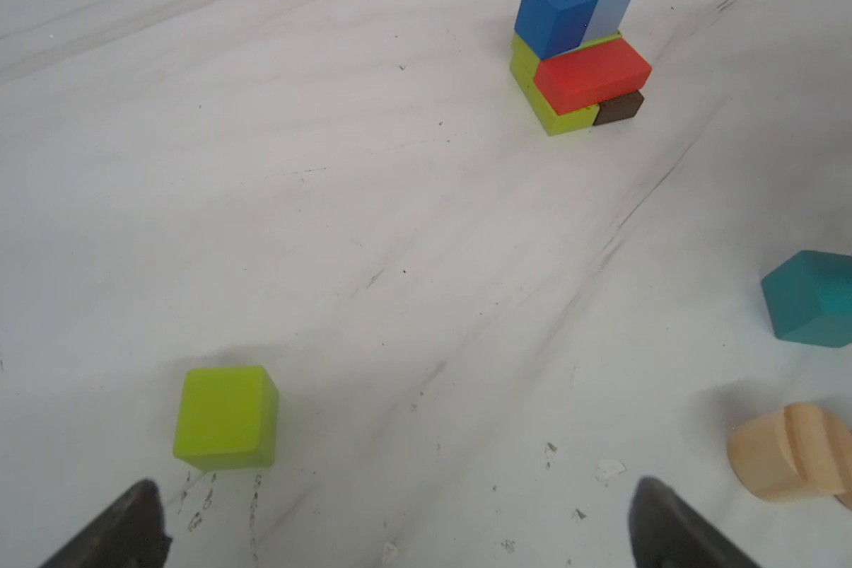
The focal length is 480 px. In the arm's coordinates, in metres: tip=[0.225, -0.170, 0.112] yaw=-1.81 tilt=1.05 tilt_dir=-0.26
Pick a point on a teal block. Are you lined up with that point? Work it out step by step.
Teal block: at (826, 309)
Where the gripper would land, going straight down: (383, 541)
Error right in the image: about 0.189 m
Error up in the image: about 0.078 m
Image right, in the arm's axes = (cos(yaw), sin(yaw)) = (cos(-1.81), sin(-1.81)) = (-0.237, -0.972)
Image up, in the arm's axes = (-sin(yaw), cos(yaw)) = (0.972, -0.237)
Move = error right * image right + error up * image up = 0.189 * (-0.237, -0.972) + 0.078 * (0.972, -0.237) = (0.031, -0.202) m
New position = tip + move = (0.225, -0.170) + (0.031, -0.202) = (0.256, -0.372) m
Length of the move = sqrt(0.031^2 + (-0.202)^2) = 0.204 m
Lined up (within 0.02 m)? 0.204 >= 0.02, so no
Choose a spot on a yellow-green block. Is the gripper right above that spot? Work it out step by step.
Yellow-green block: at (228, 409)
Where the gripper would land, going straight down: (383, 541)
Error right in the image: about -0.059 m
Error up in the image: about 0.038 m
Image right, in the arm's axes = (cos(yaw), sin(yaw)) = (cos(-1.81), sin(-1.81)) = (-0.237, -0.972)
Image up, in the arm's axes = (-sin(yaw), cos(yaw)) = (0.972, -0.237)
Move = error right * image right + error up * image up = -0.059 * (-0.237, -0.972) + 0.038 * (0.972, -0.237) = (0.051, 0.048) m
New position = tip + move = (0.225, -0.170) + (0.051, 0.048) = (0.276, -0.122) m
Length of the move = sqrt(0.051^2 + 0.048^2) = 0.070 m
Lined up (within 0.02 m)? 0.070 >= 0.02, so no
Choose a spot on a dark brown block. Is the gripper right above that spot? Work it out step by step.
Dark brown block: at (619, 109)
Where the gripper would land, going straight down: (383, 541)
Error right in the image: about 0.139 m
Error up in the image: about 0.209 m
Image right, in the arm's axes = (cos(yaw), sin(yaw)) = (cos(-1.81), sin(-1.81)) = (-0.237, -0.972)
Image up, in the arm's axes = (-sin(yaw), cos(yaw)) = (0.972, -0.237)
Move = error right * image right + error up * image up = 0.139 * (-0.237, -0.972) + 0.209 * (0.972, -0.237) = (0.170, -0.185) m
New position = tip + move = (0.225, -0.170) + (0.170, -0.185) = (0.395, -0.355) m
Length of the move = sqrt(0.170^2 + (-0.185)^2) = 0.251 m
Lined up (within 0.02 m)? 0.251 >= 0.02, so no
